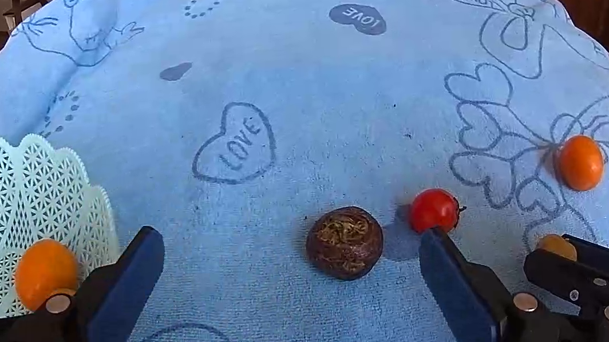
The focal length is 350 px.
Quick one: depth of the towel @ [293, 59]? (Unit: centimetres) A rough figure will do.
Roughly 33 centimetres
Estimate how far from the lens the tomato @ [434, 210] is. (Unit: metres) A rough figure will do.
Roughly 0.18 metres
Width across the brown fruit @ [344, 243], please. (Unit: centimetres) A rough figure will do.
Roughly 4 centimetres
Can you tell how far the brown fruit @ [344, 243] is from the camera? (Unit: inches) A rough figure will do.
Roughly 6 inches
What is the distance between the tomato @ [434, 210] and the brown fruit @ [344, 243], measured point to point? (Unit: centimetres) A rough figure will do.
Roughly 5 centimetres
